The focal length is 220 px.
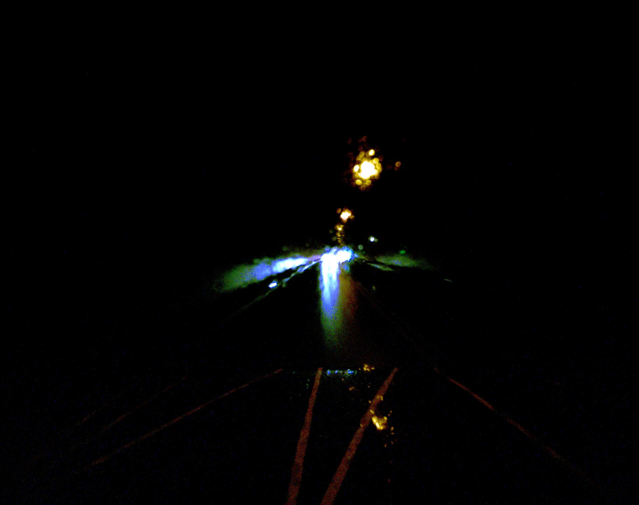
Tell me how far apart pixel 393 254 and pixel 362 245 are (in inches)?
1021

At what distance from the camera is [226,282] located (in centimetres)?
818

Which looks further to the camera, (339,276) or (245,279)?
(339,276)

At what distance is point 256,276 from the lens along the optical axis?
1152cm

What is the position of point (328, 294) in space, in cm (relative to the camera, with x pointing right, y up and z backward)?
(30, -161, -920)

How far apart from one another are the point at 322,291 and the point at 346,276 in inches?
228

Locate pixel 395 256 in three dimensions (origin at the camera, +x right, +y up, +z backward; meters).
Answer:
(7.28, -0.09, -21.78)

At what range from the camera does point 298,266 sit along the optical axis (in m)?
24.8

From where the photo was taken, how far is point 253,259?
1153cm

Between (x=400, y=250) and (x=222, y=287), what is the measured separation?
16.7 meters

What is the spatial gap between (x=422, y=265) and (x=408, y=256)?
287 cm

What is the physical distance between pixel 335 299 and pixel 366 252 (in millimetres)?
34518

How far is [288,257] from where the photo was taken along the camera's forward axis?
21.7 meters

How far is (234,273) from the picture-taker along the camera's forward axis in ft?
29.7

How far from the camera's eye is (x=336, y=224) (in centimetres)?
2679

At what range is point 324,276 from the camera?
15788 mm

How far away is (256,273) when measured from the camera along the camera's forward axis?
1164 cm

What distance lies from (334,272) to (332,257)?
24.7 metres

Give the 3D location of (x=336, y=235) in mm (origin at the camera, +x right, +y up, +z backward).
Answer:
(3169, 3870, -45690)
